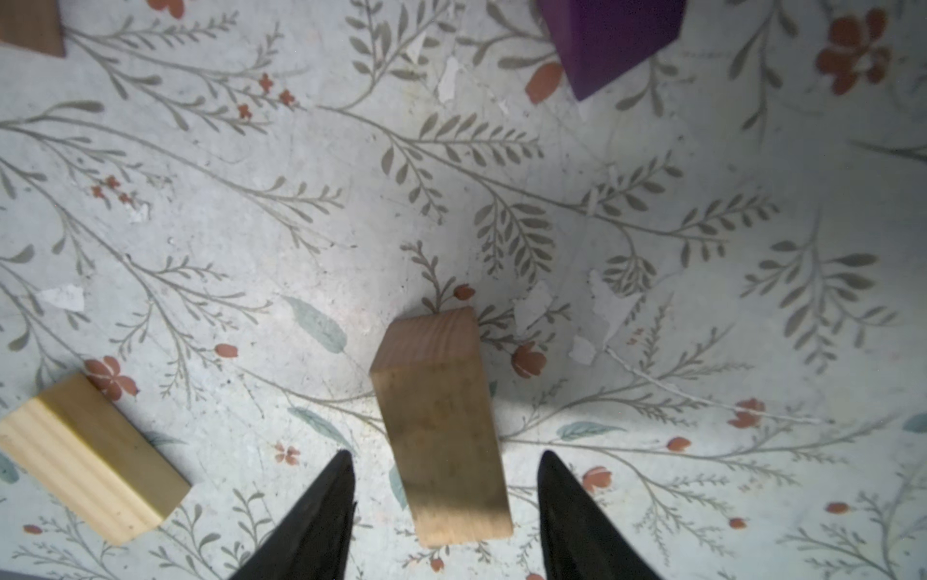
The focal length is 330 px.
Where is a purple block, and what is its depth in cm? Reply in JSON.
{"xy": [607, 35], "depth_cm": 7.6}
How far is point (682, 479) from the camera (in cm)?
12.5
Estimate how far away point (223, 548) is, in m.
0.145
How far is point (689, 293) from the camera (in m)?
0.104
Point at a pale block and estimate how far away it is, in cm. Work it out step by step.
Pixel: (442, 427)
Edge pixels: (387, 438), (494, 419)
Size in the image = √((494 - 387)² + (438 - 419)²) = 109 px
True size ≈ 2.9 cm
Depth = focal length × true size / size in the image = 330 × 2.9 / 109 = 8.8 cm
